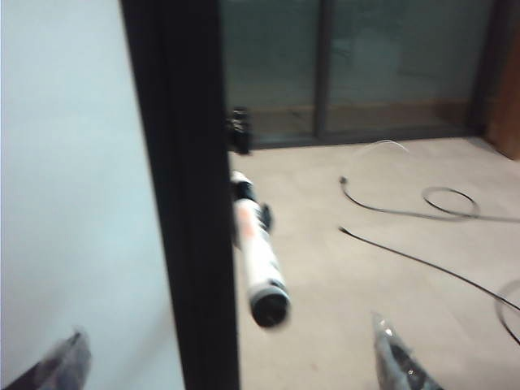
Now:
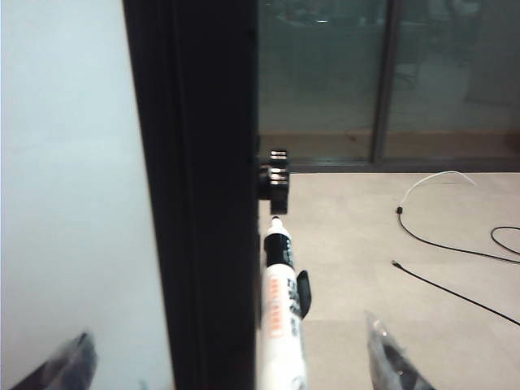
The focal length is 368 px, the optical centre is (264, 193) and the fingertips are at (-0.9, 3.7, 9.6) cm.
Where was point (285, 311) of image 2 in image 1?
[255, 227]
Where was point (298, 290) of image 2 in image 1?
[263, 216]
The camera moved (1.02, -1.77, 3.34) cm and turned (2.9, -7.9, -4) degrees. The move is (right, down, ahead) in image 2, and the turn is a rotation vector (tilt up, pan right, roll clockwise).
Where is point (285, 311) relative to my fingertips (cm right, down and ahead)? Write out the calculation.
In image 1: (255, 227)
Lens distortion: small
Without the rotation = (255, 227) rotated by (-2.9, 7.9, 4) degrees = (303, 247)
Parallax in y = 247 - 311 = -64 px
Pixels from centre = 247 - 193 = 54 px
Depth = (focal length * move down - pixels from centre * move ahead) / parallax = (368 * (-1.77) - 54 * 3.34) / (-64) = (-651.36 - 180.36) / (-64) = -831.72 / (-64) = 13.0 cm
Right of the camera = (x - centre x) * depth / focal length = (285 - 264) * 13.0 / 368 = 0.7 cm
Down from the camera = (y - centre y) * depth / focal length = (311 - 193) * 13.0 / 368 = 4.2 cm
Offset = (right, down, depth) - fingertips = (0.7, 4.2, 13.0) - (-0.9, 3.7, 9.6) = (1.6, 0.5, 3.4) cm
If I closed now, would that point be between the fingertips? no
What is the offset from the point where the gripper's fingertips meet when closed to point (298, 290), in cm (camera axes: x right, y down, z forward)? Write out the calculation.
In image 1: (263, 216)
Lens distortion: small
Without the rotation = (263, 216) rotated by (-2.9, 7.9, 4) degrees = (312, 237)
Parallax in y = 237 - 290 = -53 px
Pixels from centre = 237 - 193 = 44 px
Depth = (focal length * move down - pixels from centre * move ahead) / parallax = (368 * (-1.77) - 44 * 3.34) / (-53) = (-651.36 - 146.96) / (-53) = -798.32 / (-53) = 15.1 cm
Right of the camera = (x - centre x) * depth / focal length = (298 - 264) * 15.1 / 368 = 1.4 cm
Down from the camera = (y - centre y) * depth / focal length = (290 - 193) * 15.1 / 368 = 4.0 cm
Offset = (right, down, depth) - fingertips = (1.4, 4.0, 15.1) - (-0.9, 3.7, 9.6) = (2.3, 0.3, 5.5) cm
If I closed now, would that point be between the fingertips? no
